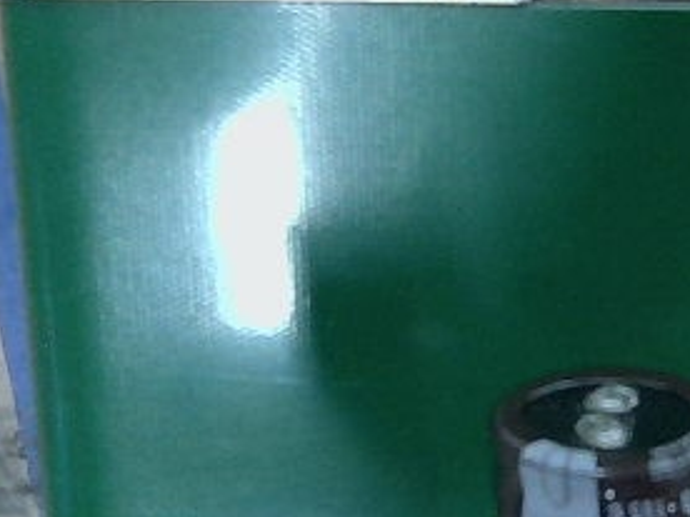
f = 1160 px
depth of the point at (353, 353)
Maybe 18.5cm.
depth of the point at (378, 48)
Maybe 17.2cm.
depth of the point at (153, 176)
Maybe 18.2cm.
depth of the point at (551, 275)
Maybe 17.8cm.
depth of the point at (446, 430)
Maybe 18.6cm.
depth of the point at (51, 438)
Maybe 19.6cm.
